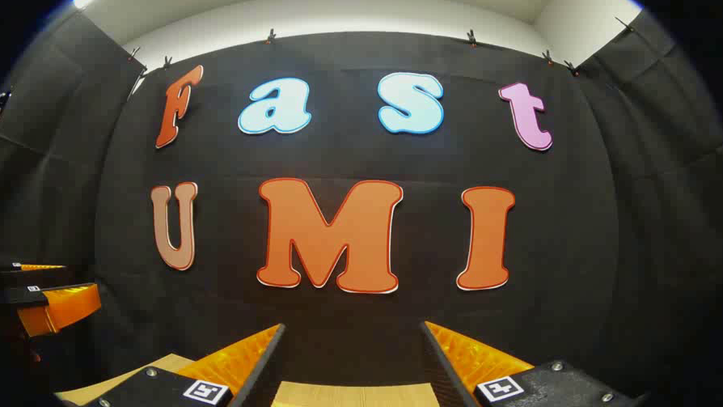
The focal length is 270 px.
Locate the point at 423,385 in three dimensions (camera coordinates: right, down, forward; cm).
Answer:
(20.0, 62.1, 58.9)

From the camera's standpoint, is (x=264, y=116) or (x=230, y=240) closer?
(x=230, y=240)

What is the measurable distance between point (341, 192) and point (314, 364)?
0.530m

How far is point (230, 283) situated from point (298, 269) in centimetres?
19.9

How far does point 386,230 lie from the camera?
0.612m

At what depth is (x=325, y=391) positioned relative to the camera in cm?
55.6

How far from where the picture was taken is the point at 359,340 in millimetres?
582

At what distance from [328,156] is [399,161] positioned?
0.597 feet

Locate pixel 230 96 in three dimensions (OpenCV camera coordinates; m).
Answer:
(-0.411, -0.395, 0.694)

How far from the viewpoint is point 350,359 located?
0.576m

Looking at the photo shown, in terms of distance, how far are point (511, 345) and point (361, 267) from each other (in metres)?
0.564

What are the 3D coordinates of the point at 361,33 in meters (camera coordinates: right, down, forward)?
(0.013, -0.736, 0.793)

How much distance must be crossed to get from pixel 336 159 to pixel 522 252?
59.0cm

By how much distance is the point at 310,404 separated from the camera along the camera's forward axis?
18.49 inches

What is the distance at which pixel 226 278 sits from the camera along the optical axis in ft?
1.934

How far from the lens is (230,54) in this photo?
28.45 inches

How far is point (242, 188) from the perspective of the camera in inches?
24.54

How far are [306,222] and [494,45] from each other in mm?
1149

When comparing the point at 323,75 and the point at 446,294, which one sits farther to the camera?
the point at 323,75

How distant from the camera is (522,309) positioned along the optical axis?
59.9cm

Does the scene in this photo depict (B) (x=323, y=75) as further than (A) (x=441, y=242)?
Yes
